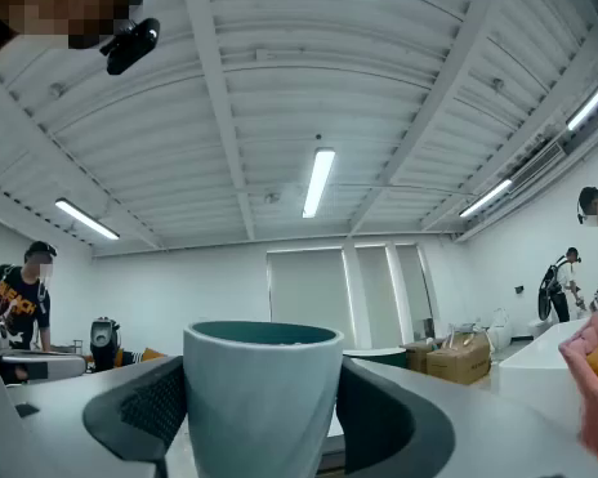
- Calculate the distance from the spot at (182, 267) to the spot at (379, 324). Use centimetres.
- 453.7 centimetres
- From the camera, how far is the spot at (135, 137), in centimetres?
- Maybe 160.4 centimetres.
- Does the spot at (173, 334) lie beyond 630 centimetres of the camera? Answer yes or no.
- No
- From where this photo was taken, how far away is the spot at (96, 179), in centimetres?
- It's about 183.6 centimetres away.
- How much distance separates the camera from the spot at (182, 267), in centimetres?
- Its depth is about 373.2 centimetres.
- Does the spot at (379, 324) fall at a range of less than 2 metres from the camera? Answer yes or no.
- No
